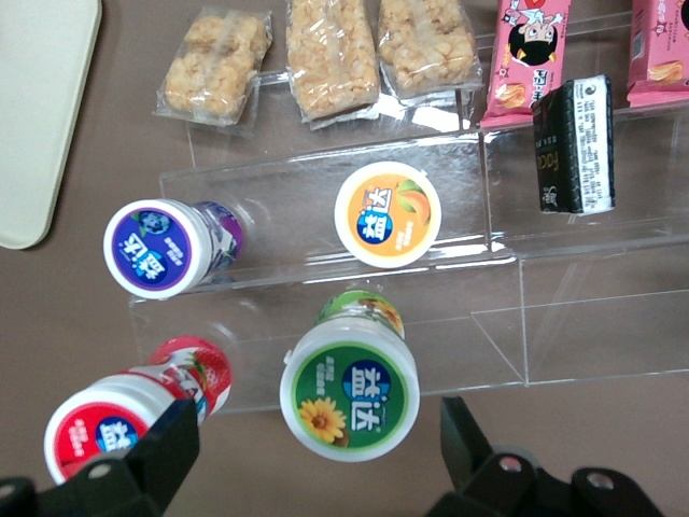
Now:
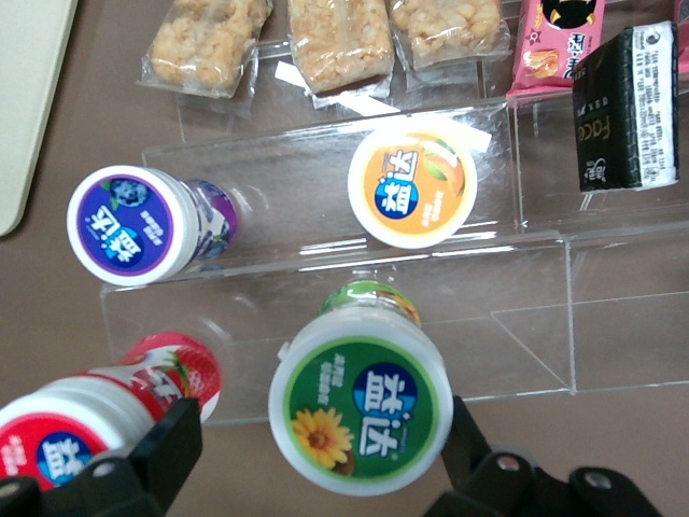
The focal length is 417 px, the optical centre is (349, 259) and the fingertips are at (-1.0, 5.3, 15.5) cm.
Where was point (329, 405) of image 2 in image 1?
[325, 395]
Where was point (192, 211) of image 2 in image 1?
[206, 235]
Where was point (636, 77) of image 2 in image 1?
[577, 121]
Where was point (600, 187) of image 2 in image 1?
[553, 210]
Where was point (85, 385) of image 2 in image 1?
[127, 380]
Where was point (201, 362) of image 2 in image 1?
[215, 361]
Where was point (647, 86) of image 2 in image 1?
[586, 129]
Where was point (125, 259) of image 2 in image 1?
[152, 276]
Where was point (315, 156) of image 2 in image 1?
[310, 180]
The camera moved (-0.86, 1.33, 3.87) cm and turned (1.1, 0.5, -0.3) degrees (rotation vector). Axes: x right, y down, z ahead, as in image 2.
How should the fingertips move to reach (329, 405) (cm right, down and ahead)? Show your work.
In image 1: (325, 395)
Lens distortion: small
Without the rotation = (325, 395) rotated by (-1.1, -0.5, 0.3) degrees = (320, 404)
Disparity in x = 320 - 329 = -9 px, too small to triangulate
Depth by eye ≈ 12.1 cm
Right of the camera = (x - centre x) * depth / focal length = (329 - 349) * 12.1 / 417 = -0.6 cm
Down from the camera = (y - centre y) * depth / focal length = (405 - 259) * 12.1 / 417 = 4.2 cm
From the fingertips = (right, down, depth) - fingertips = (-0.6, 4.2, 12.1) - (-1.0, 5.3, 15.5) = (0.4, -1.1, -3.4) cm
Between the fingers? maybe
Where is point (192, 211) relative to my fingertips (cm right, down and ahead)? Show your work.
In image 1: (206, 235)
Lens distortion: small
Without the rotation = (206, 235) rotated by (-1.1, -0.5, 0.3) degrees = (202, 242)
Disparity in y = 242 - 211 = 31 px
Pixels from centre = 242 - 259 = -17 px
Depth = (focal length * move down - pixels from centre * move ahead) / disparity = (417 * 1.33 - (-17) * 3.87) / 31 = (554.61 - (-65.79)) / 31 = 620.4 / 31 = 20.0 cm
Right of the camera = (x - centre x) * depth / focal length = (192 - 349) * 20.0 / 417 = -7.5 cm
Down from the camera = (y - centre y) * depth / focal length = (211 - 259) * 20.0 / 417 = -2.3 cm
From the fingertips = (right, down, depth) - fingertips = (-7.5, -2.3, 20.0) - (-1.0, 5.3, 15.5) = (-6.5, -7.6, 4.5) cm
Between the fingers? no
